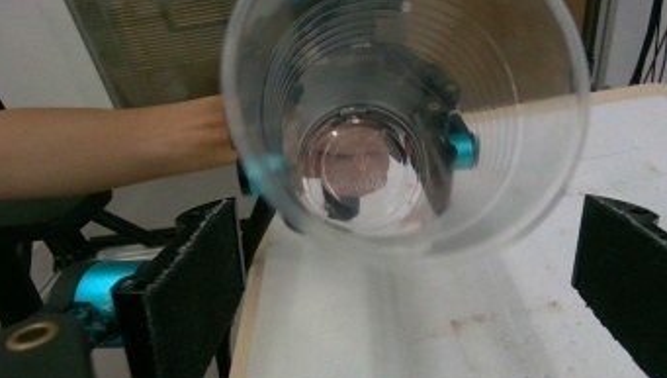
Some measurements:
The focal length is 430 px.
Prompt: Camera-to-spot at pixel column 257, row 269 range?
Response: About 36.9 cm

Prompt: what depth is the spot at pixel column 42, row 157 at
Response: About 38.2 cm

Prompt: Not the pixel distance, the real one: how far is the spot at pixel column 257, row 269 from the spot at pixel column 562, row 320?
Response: About 23.9 cm

